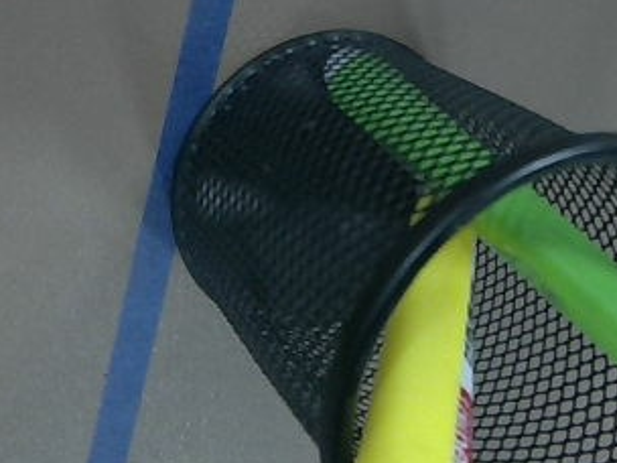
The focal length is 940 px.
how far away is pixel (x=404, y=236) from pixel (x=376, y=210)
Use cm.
It's about 2.5 cm.
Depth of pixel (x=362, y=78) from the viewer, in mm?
Somewhere near 207 mm.
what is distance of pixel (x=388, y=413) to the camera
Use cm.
Looks like 15.4 cm.
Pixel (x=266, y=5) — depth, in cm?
I'd say 21.9 cm.
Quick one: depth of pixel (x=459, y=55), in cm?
Looks like 24.7 cm.
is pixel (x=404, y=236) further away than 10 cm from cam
Yes.
